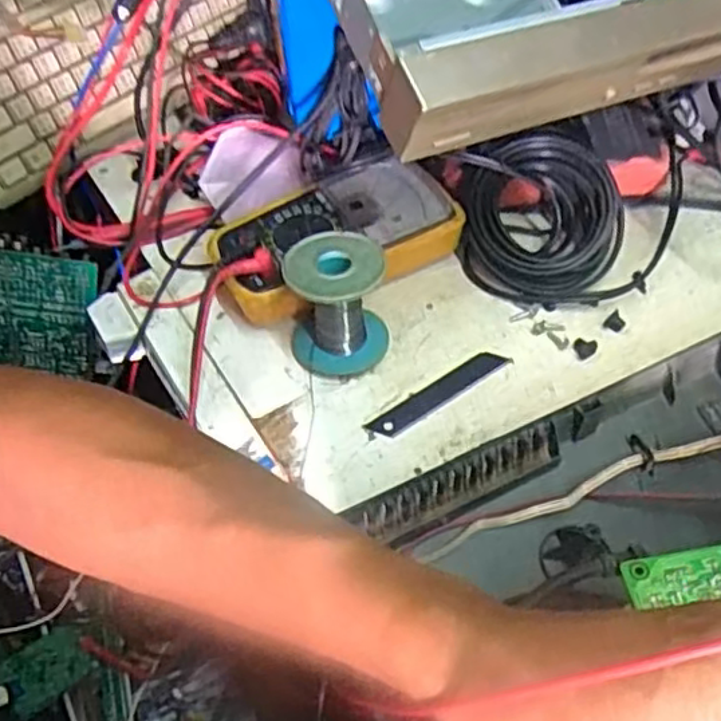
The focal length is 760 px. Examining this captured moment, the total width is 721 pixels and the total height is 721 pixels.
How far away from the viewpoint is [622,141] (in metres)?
0.56

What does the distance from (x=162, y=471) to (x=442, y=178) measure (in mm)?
310

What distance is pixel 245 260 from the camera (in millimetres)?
474

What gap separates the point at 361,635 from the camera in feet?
0.91

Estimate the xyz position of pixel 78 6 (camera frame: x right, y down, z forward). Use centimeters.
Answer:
(-21.3, -26.8, 57.1)

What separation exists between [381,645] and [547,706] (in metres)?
0.06

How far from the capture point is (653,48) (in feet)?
1.35

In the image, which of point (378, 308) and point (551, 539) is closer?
point (551, 539)

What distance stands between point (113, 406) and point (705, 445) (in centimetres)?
30.7

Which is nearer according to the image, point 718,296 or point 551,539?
point 551,539

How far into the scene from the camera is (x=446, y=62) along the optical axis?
0.38 meters

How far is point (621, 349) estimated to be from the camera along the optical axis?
1.585 ft

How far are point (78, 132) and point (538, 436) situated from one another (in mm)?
438

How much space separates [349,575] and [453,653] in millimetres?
47

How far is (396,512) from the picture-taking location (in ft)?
1.25

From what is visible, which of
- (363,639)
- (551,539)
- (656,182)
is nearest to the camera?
(363,639)

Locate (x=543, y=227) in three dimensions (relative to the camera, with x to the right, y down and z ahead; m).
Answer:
(0.135, -0.099, 0.565)

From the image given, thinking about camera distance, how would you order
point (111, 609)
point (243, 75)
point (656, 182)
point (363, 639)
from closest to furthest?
point (363, 639) < point (656, 182) < point (243, 75) < point (111, 609)

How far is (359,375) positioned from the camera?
18.93 inches

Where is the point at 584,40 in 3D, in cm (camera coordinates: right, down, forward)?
(11.6, -16.6, 39.7)

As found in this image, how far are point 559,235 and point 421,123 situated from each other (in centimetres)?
19.8

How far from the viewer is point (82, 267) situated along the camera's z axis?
673 millimetres

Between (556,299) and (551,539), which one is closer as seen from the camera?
(551,539)
